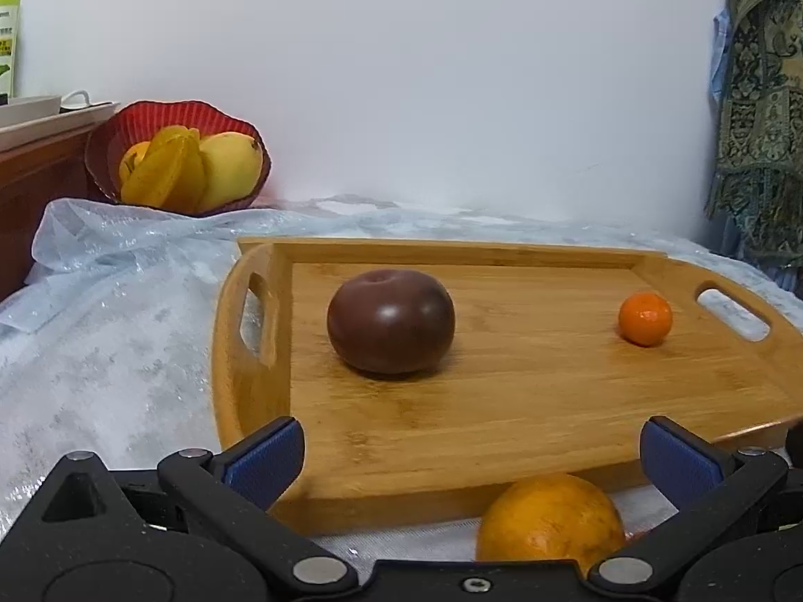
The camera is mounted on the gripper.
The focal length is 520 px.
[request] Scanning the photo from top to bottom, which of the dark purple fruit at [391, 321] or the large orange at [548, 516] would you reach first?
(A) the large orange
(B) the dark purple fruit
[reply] (B)
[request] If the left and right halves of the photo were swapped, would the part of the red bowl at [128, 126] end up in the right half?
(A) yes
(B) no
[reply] (A)
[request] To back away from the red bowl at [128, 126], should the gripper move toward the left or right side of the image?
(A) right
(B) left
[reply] (A)
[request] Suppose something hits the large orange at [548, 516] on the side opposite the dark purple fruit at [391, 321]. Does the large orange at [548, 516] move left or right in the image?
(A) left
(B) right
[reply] (A)
